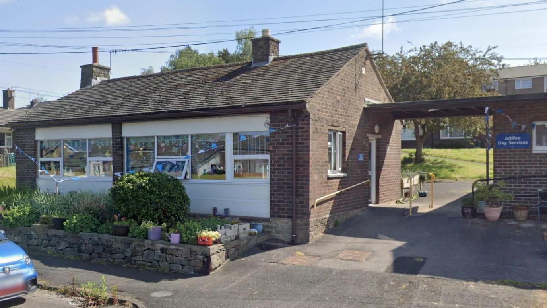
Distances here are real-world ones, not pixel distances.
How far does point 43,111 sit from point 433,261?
14455 mm

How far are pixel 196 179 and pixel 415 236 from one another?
19.1ft

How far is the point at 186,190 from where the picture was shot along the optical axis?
12.4 meters

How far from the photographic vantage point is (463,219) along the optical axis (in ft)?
38.4

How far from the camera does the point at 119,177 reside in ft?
44.6

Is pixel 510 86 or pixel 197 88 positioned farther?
pixel 510 86

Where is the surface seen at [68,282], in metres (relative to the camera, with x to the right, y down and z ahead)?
(-3.88, 2.43, 8.75)

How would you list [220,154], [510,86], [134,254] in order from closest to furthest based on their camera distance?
1. [134,254]
2. [220,154]
3. [510,86]

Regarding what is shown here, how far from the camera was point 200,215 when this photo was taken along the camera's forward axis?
1218 cm

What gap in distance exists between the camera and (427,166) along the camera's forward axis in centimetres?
2662

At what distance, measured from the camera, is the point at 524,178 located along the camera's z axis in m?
11.4

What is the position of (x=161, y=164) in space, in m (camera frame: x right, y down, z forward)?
(-3.18, 0.29, 13.13)

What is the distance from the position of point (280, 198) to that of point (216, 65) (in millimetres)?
6888

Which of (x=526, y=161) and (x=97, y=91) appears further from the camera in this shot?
(x=97, y=91)

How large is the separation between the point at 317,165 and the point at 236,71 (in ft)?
17.2

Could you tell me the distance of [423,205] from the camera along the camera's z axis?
1442 cm

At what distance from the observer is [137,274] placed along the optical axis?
925cm

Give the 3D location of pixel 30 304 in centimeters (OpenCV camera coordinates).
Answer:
(-400, 247, 759)

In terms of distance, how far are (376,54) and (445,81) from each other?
13.3 meters

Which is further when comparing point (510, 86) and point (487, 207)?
point (510, 86)

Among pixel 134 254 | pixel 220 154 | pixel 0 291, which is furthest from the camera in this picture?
pixel 220 154

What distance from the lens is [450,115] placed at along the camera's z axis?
46.3ft

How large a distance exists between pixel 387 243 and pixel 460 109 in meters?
5.20
